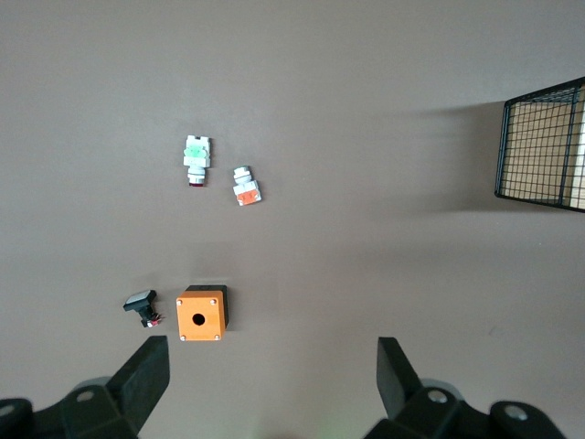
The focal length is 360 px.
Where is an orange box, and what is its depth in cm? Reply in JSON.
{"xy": [202, 305], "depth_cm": 58.9}
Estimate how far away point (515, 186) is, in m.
0.58
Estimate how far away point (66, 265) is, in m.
0.65
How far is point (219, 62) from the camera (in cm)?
57.9
